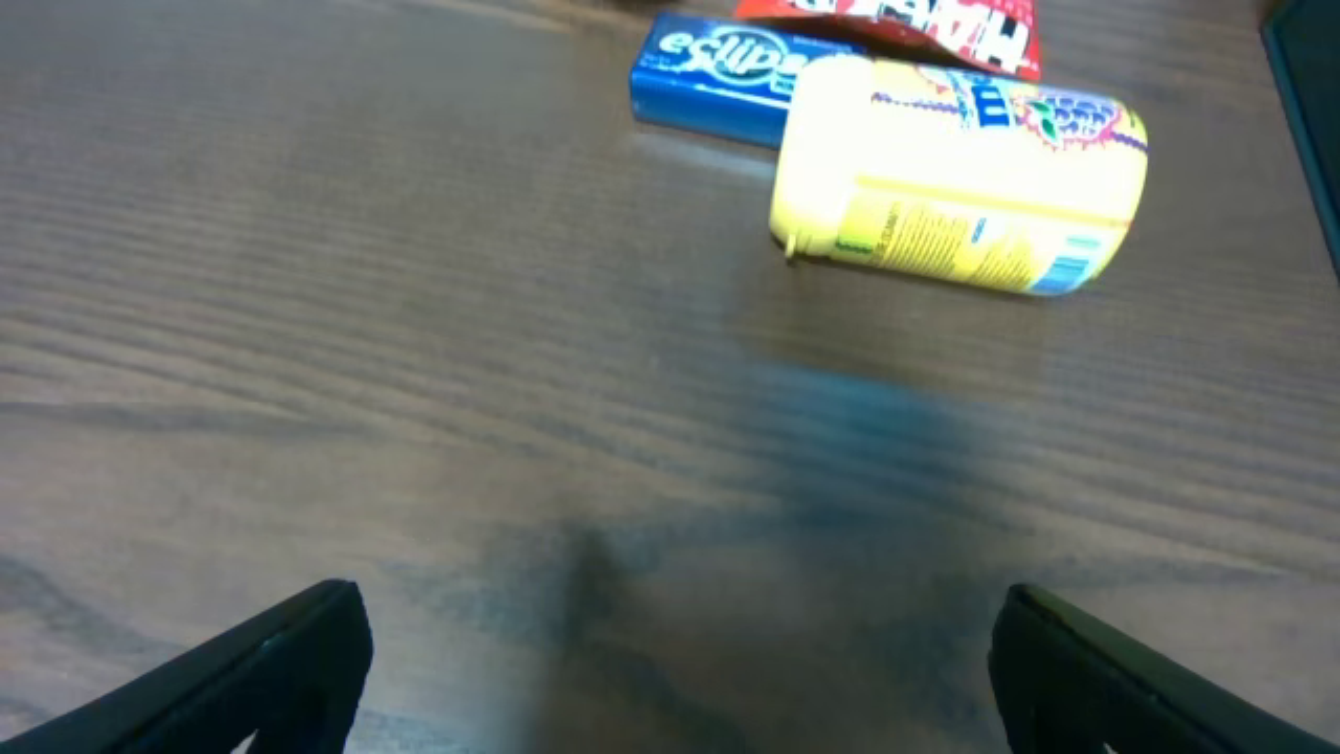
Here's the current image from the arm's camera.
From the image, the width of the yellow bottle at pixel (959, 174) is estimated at 0.05 meters.
